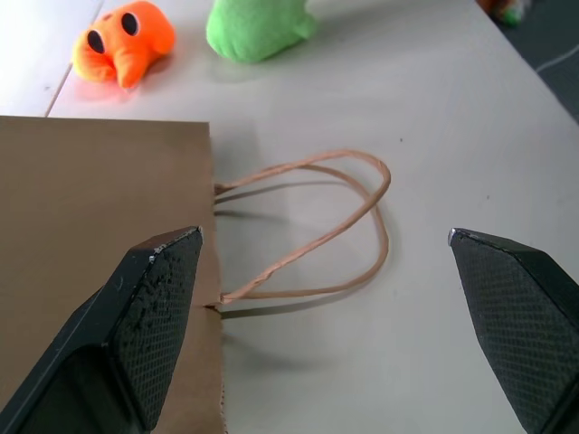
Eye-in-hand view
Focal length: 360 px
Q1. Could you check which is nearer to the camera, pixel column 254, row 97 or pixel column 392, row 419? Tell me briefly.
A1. Pixel column 392, row 419 is nearer the lens.

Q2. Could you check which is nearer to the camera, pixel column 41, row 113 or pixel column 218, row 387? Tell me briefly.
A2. Pixel column 218, row 387 is nearer the lens.

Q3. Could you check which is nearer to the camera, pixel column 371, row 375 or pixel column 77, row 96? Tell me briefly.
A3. Pixel column 371, row 375 is nearer the lens.

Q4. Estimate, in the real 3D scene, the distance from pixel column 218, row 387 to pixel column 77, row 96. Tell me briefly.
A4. Best guess: 32.2 cm.

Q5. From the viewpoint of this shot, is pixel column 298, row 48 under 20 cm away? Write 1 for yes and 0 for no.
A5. 0

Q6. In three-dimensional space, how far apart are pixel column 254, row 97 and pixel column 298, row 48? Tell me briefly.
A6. roughly 6.7 cm

